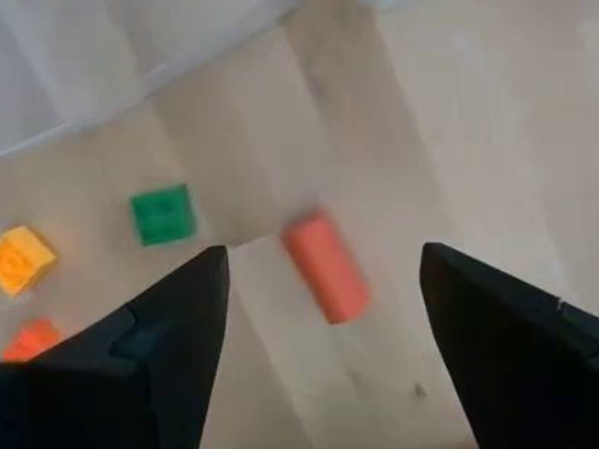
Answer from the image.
> If this photo were flipped top to bottom, would the yellow block seen at column 19, row 258 appear to the right or left of the green block seen at column 163, row 211?
Left.
> Should a planner that only sees the left half of the picture be able to grasp the green block seen at column 163, row 211?
Yes.
